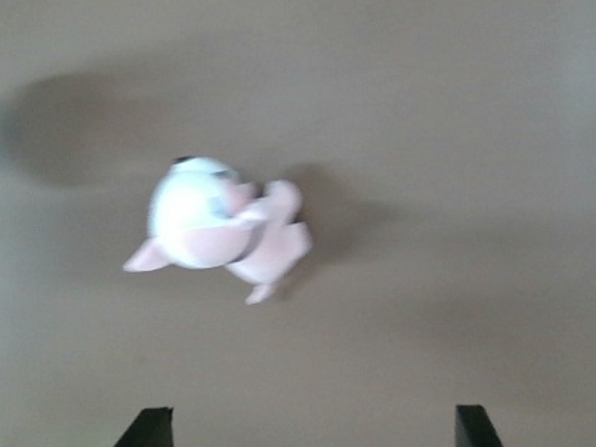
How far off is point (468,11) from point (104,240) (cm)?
58.9 cm
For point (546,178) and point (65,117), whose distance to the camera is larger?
Point (65,117)
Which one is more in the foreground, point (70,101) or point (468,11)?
Point (468,11)
